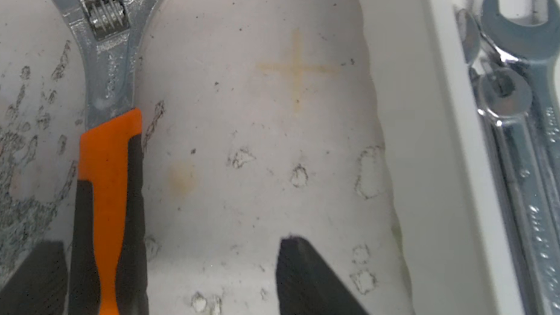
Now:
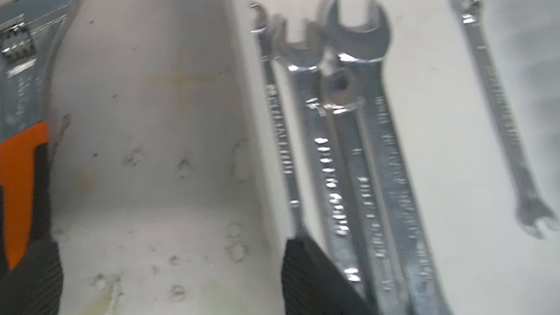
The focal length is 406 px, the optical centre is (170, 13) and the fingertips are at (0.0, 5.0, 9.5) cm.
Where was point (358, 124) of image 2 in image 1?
[519, 139]
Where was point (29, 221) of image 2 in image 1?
[123, 226]
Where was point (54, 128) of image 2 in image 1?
[147, 117]
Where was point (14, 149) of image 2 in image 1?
[104, 139]
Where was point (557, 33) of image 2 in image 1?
out of view
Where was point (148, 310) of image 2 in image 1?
out of view
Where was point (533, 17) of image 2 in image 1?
out of view
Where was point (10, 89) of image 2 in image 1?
[99, 68]
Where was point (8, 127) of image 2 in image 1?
[97, 112]
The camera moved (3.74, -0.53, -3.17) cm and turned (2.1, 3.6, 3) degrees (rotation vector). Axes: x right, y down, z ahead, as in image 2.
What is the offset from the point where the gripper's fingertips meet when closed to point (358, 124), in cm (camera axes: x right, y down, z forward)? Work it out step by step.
Match in image 1: (519, 139)
Lens distortion: small
Without the rotation = (519, 139) rotated by (-2.1, -3.6, -3) degrees = (486, 132)
Parallax in x = 486 - 358 = 128 px
Pixels from centre = 486 - 170 = 316 px
Depth = (focal length × move right - pixels from centre × move ahead) / parallax = (406 × 3.74 - 316 × (-3.17)) / 128 = (1518.44 - (-1001.72)) / 128 = 2520.16 / 128 = 19.7 cm
Right of the camera ≈ 9.1 cm
Down from the camera ≈ 5.0 cm
Offset = (right, down, depth) - fingertips = (9.1, 5.0, 19.7) - (0.0, 5.0, 9.5) = (9.1, 0.0, 10.2) cm
Between the fingers? no
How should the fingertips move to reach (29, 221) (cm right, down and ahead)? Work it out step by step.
Match in image 1: (123, 226)
Lens distortion: small
Without the rotation = (123, 226) rotated by (-2.1, -3.6, -3) degrees = (108, 250)
Parallax in x = 108 - 29 = 79 px
Pixels from centre = 108 - 170 = -62 px
Depth = (focal length × move right - pixels from centre × move ahead) / parallax = (406 × 3.74 - (-62) × (-3.17)) / 79 = (1518.44 - 196.54) / 79 = 1321.9 / 79 = 16.7 cm
Right of the camera ≈ -5.8 cm
Down from the camera ≈ 7.9 cm
Offset = (right, down, depth) - fingertips = (-5.8, 7.9, 16.7) - (0.0, 5.0, 9.5) = (-5.8, 2.9, 7.2) cm
Between the fingers? no
